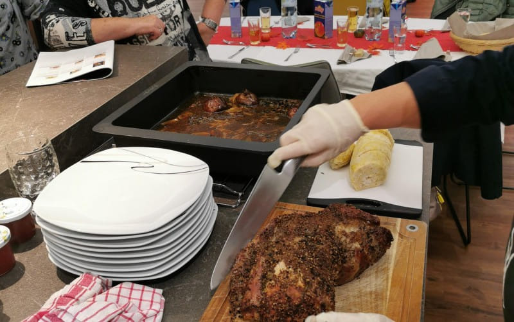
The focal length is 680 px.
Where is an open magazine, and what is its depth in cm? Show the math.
Location: (73, 65)
Edge pixels: (30, 75), (114, 56)
Apparent size = √((114 - 30)² + (75 - 56)²) = 86 px
True size ≈ 19.9 cm
Depth = focal length · true size / apparent size = 680 · 19.9 / 86 = 157.3 cm
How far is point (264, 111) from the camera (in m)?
1.431
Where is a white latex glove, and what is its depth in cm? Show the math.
Location: (320, 134)
Edge pixels: (268, 161), (358, 114)
Apparent size = √((358 - 268)² + (161 - 114)²) = 102 px
True size ≈ 15.5 cm
Depth = focal length · true size / apparent size = 680 · 15.5 / 102 = 103.3 cm
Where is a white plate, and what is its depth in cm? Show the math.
Location: (131, 236)
Edge pixels: (46, 230), (204, 204)
Apparent size = √((204 - 46)² + (230 - 204)²) = 160 px
True size ≈ 24.0 cm
Depth = focal length · true size / apparent size = 680 · 24.0 / 160 = 102.0 cm
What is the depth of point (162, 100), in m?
1.400
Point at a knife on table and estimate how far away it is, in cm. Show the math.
Location: (254, 214)
Edge pixels: (211, 289), (289, 159)
Apparent size = √((289 - 211)² + (289 - 159)²) = 152 px
True size ≈ 23.2 cm
Depth = focal length · true size / apparent size = 680 · 23.2 / 152 = 103.8 cm
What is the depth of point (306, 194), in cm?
125.0
